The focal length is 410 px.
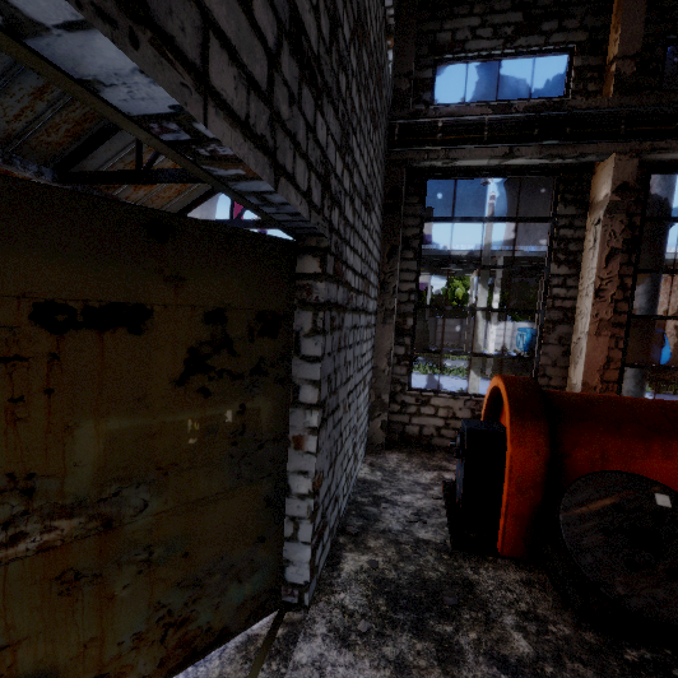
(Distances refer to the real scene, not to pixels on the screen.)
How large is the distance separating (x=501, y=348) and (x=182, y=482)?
175 ft

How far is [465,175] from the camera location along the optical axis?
9.69 m

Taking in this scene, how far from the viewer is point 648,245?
394 inches

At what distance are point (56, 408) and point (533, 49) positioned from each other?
11.3 m

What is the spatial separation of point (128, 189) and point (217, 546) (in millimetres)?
3268

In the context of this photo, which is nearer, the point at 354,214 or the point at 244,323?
the point at 244,323

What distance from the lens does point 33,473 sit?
2428mm

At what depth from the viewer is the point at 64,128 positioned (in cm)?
265

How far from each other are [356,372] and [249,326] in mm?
3275

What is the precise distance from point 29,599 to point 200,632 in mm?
1582

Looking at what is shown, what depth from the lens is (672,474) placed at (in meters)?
5.22

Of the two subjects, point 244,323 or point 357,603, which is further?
point 357,603

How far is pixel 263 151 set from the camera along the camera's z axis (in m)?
2.26

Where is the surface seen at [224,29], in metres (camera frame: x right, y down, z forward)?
(-0.49, -1.30, 1.77)

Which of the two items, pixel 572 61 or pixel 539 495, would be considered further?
pixel 572 61

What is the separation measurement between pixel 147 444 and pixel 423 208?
8.62 meters

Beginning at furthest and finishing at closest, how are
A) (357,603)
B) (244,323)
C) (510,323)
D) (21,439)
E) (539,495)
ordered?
(510,323)
(539,495)
(357,603)
(244,323)
(21,439)

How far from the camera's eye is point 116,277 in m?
2.74

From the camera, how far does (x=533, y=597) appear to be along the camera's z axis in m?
4.79

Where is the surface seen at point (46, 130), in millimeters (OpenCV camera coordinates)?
(-1888, -1336, 2598)

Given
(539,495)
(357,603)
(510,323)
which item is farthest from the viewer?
(510,323)

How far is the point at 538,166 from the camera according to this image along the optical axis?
9401 mm

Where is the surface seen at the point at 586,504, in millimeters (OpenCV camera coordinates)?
(2732, 1839, 4584)
